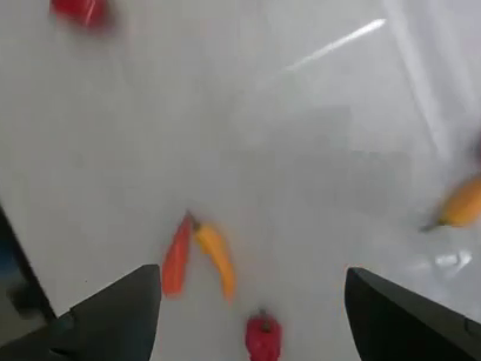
**Seen from my wrist camera, is the red berry @ x=262, y=341 above or below my line, and how far?**
Down: 10.4 centimetres.

**sideways move needed to align with the red berry @ x=262, y=341?**
Right: 1.6 centimetres.

**From the tips of the fingers, how far forward along the approach axis is the red berry @ x=262, y=341?**
10.2 centimetres.

